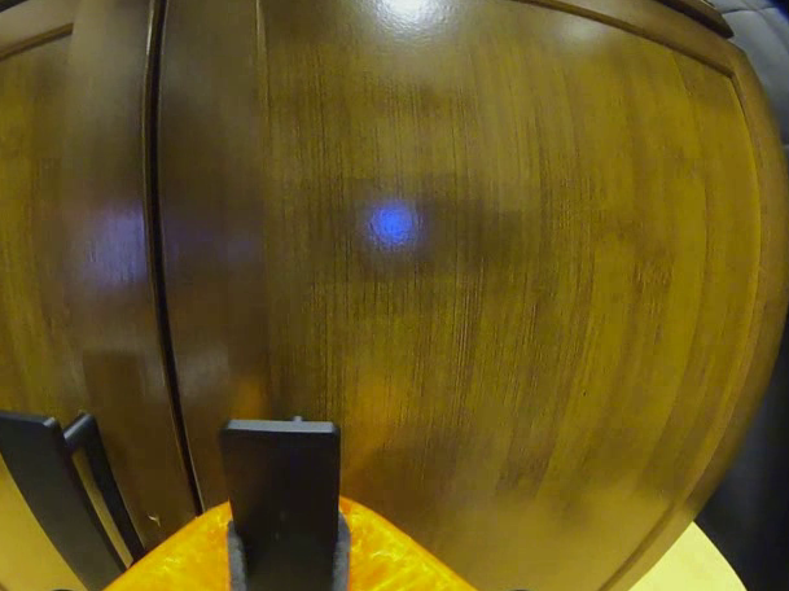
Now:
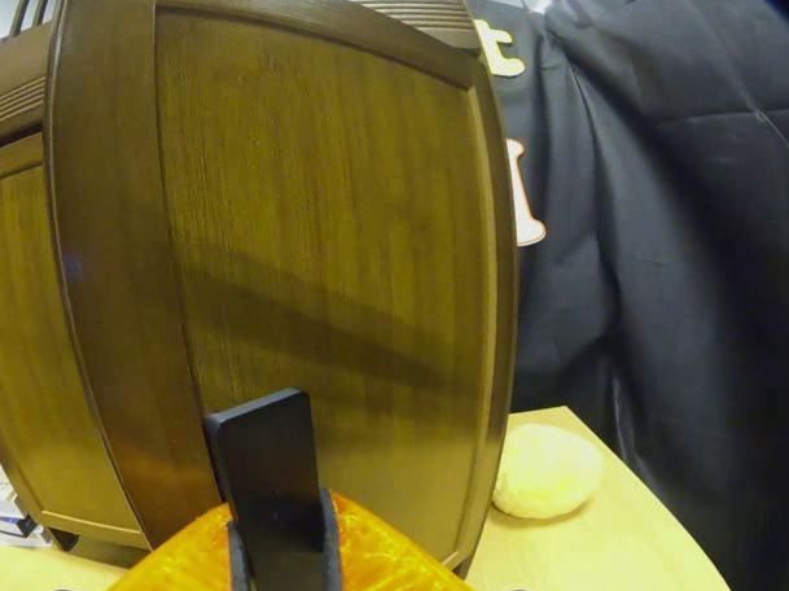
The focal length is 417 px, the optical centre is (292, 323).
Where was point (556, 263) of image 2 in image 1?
hidden
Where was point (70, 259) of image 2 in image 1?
moved
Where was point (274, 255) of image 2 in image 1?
moved
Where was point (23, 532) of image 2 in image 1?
out of view
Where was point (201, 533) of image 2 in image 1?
on the gripper
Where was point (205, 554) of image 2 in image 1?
on the gripper
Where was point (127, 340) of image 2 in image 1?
moved
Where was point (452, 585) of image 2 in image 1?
on the gripper
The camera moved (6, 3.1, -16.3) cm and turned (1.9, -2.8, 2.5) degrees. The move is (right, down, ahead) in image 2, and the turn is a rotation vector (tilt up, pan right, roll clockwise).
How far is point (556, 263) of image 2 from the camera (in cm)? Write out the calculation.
Same point in image 1: hidden, so can't triangulate
Estimated depth ~ 84.5 cm
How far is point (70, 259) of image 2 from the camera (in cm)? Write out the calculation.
Same point in image 1: it moved, so can't triangulate
Estimated depth ~ 10.8 cm
